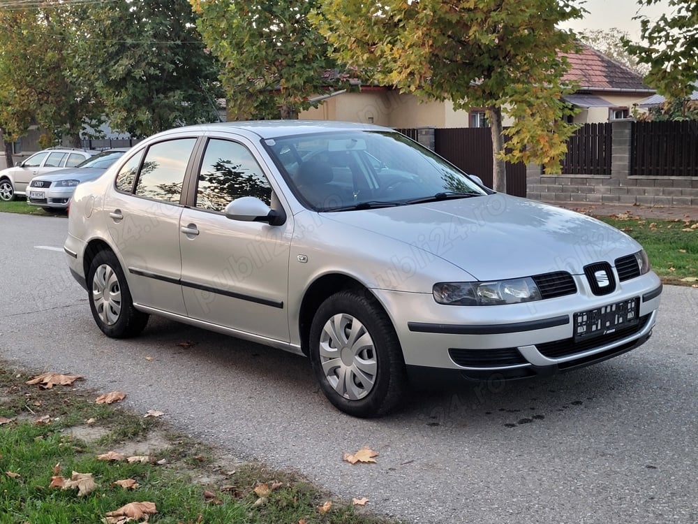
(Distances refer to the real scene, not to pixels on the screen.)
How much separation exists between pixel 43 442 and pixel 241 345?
2458 mm

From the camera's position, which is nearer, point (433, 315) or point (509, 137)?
point (433, 315)

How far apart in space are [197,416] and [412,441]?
1.36 m

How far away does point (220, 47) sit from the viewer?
19.4 meters

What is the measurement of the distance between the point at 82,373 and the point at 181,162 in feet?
5.55

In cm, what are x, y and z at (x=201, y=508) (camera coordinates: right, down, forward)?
(-64, 107, 369)

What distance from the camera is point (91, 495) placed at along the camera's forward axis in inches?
152

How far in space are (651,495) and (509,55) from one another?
10.8 m

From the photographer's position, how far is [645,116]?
26.7 meters

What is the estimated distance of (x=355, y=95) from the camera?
2772 cm

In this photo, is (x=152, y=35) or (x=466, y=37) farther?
(x=152, y=35)

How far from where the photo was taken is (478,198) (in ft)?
19.3

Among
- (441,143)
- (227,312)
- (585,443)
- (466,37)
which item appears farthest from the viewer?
(441,143)

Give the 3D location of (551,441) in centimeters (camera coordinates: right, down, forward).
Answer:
(107, 95, 451)

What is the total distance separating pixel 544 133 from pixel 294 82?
7.10 metres

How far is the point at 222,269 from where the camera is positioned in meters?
5.72

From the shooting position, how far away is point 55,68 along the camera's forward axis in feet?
101

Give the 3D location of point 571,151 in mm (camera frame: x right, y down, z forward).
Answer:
(5095, -2520, 19531)

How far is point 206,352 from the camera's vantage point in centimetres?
667

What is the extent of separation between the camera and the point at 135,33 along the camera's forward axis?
77.3 feet

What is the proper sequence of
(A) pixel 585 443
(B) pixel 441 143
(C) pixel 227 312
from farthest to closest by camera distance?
(B) pixel 441 143 > (C) pixel 227 312 > (A) pixel 585 443

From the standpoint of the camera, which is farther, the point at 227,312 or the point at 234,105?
the point at 234,105

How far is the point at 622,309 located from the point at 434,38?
905 centimetres
